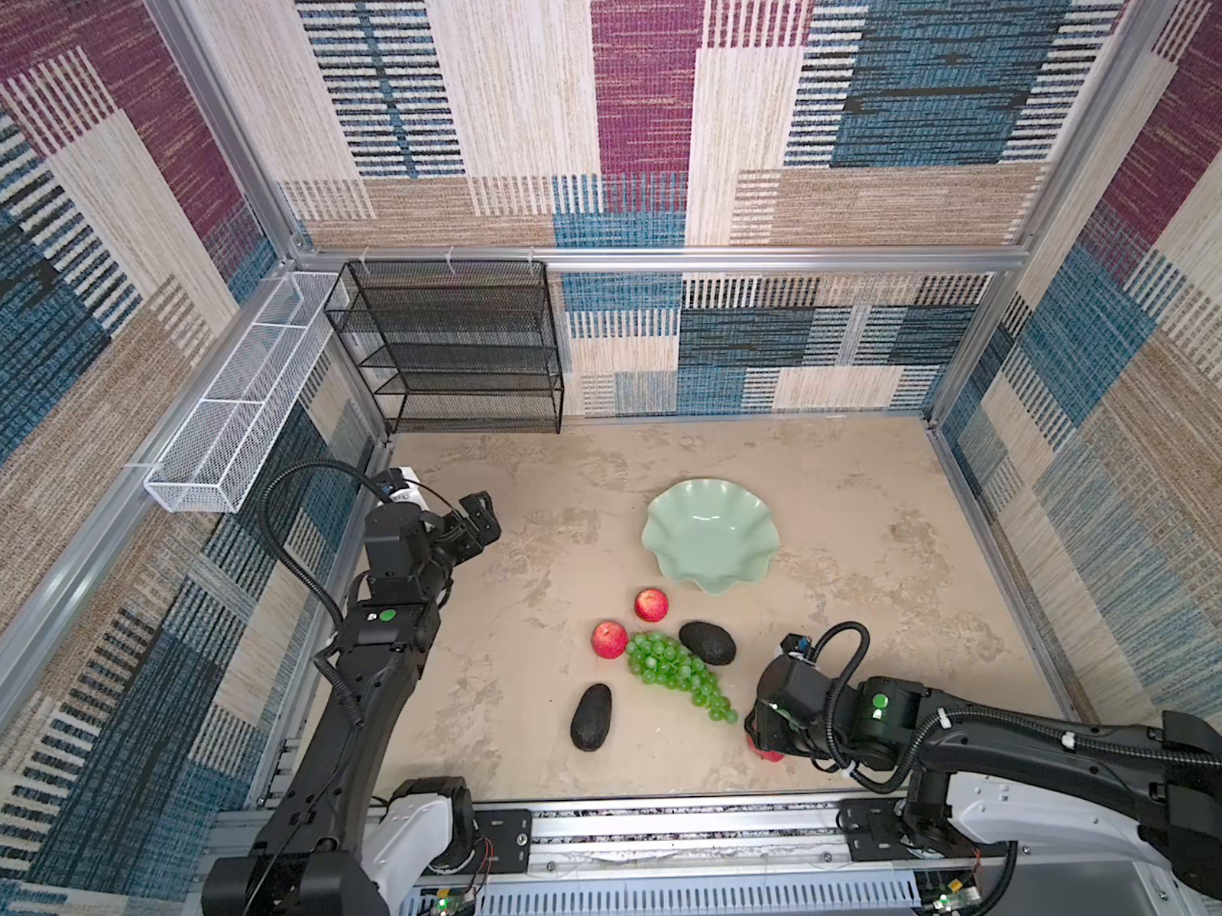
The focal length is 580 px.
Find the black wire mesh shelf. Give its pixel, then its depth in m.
(432, 345), 1.125 m
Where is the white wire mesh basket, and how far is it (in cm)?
(210, 463), 71.5 cm
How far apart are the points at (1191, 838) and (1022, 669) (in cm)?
52.5
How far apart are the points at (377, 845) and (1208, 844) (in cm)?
66.3
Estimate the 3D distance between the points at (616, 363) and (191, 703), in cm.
85.6
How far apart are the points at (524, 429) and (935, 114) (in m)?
0.879
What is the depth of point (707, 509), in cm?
105.0
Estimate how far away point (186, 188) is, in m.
0.743
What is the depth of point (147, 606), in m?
0.674
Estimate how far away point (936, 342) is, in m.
1.138
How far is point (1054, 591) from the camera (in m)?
0.936
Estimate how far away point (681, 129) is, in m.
0.822
